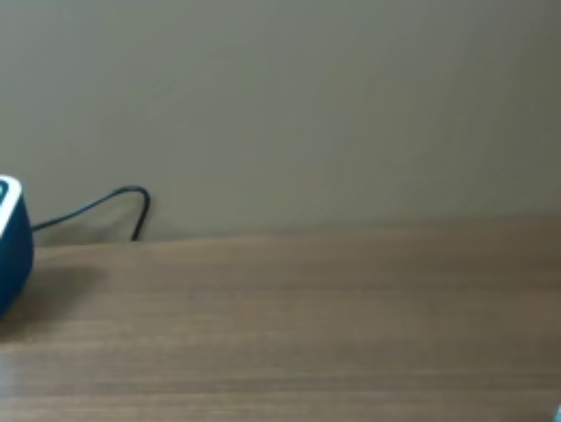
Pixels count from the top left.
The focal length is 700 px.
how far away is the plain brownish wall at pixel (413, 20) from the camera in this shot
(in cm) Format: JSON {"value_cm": 57.0}
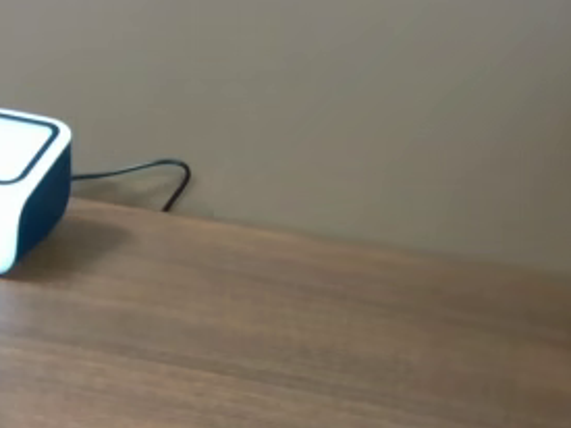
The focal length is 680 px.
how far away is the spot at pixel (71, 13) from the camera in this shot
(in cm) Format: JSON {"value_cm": 58.6}
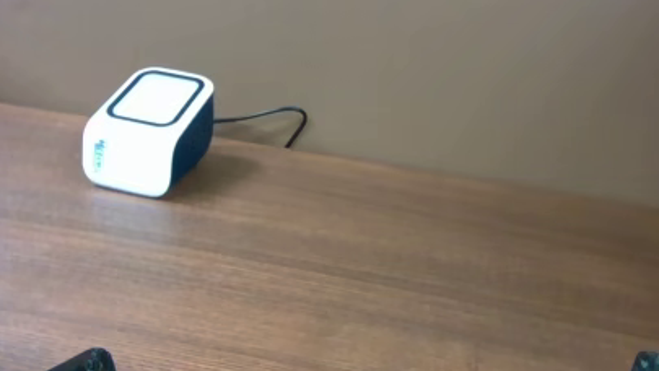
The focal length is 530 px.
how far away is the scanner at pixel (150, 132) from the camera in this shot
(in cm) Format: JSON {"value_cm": 49.0}
